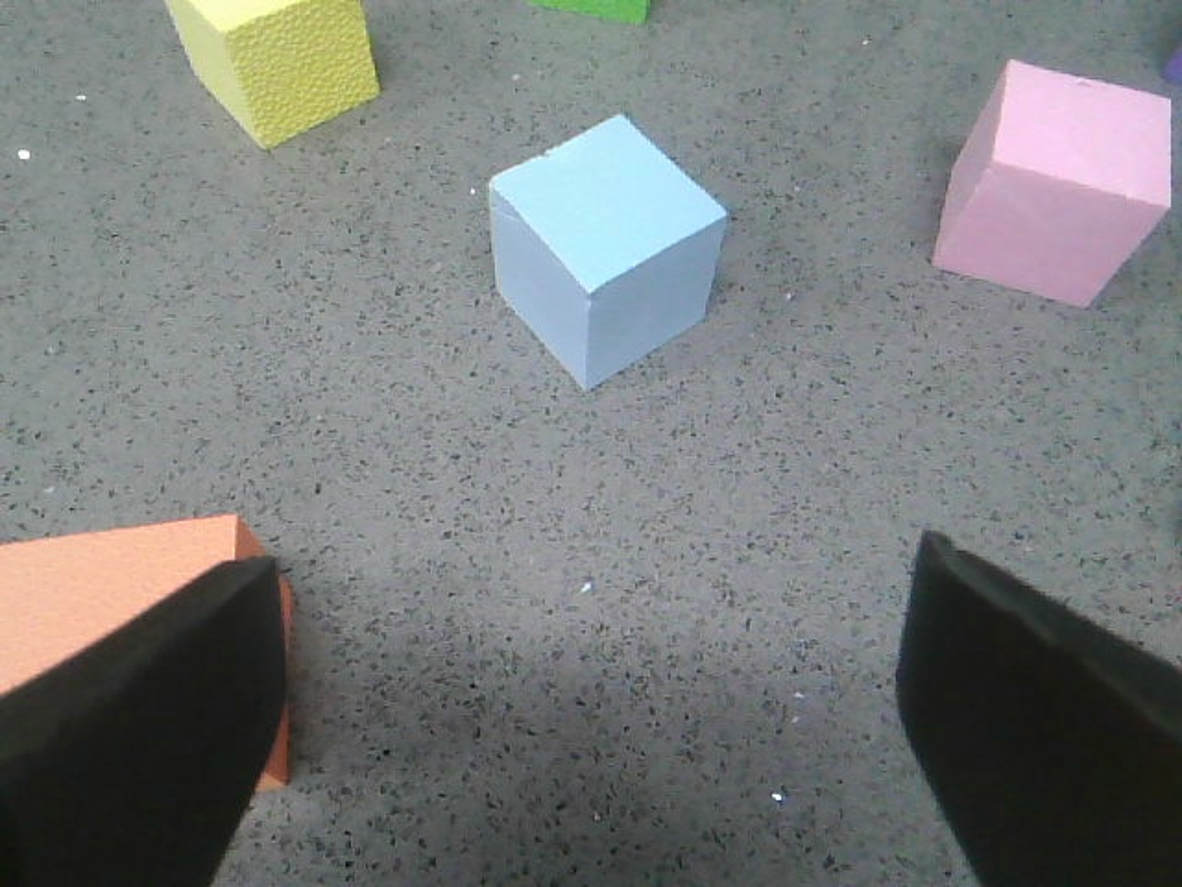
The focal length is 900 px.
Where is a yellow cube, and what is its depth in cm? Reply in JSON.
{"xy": [285, 63], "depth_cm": 37.3}
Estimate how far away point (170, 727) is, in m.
0.08
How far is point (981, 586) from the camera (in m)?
0.09
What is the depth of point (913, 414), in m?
0.34
